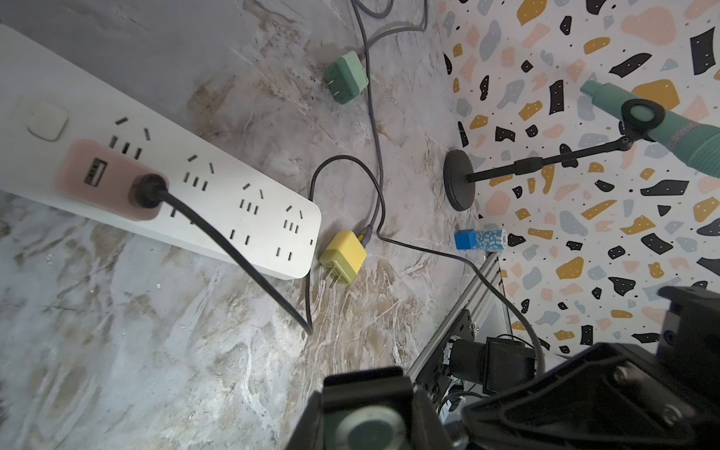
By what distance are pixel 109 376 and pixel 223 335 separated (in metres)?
0.075

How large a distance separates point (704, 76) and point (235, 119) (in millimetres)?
687

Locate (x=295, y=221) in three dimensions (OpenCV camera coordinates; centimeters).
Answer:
(-6.1, -0.2, 27.4)

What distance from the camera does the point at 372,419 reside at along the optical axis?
78mm

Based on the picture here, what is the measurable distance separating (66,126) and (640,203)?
79.4 cm

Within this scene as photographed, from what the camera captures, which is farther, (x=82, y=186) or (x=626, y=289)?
(x=626, y=289)

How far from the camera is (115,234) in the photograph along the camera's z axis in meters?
0.202

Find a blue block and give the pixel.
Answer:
(466, 239)

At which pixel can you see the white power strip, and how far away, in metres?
(208, 199), 0.221 metres

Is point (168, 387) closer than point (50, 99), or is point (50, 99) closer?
point (50, 99)

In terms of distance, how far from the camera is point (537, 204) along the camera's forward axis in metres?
0.647

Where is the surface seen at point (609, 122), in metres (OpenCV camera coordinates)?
(0.458, -0.174, 0.532)

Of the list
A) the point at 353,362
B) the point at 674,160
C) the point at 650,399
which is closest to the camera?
the point at 650,399

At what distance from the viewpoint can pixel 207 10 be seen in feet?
0.868

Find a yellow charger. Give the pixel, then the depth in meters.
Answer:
[342,257], 0.318 meters

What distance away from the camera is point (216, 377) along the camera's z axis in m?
0.238

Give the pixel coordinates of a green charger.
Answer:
(346,77)

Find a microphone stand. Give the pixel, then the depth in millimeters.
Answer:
(459,179), 584 millimeters

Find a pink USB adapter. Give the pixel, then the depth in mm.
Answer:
(106, 177), 144 mm

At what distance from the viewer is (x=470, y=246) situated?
0.567 metres

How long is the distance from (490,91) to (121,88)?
635 millimetres

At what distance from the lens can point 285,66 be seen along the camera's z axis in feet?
1.040

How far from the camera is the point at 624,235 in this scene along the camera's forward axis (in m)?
0.571
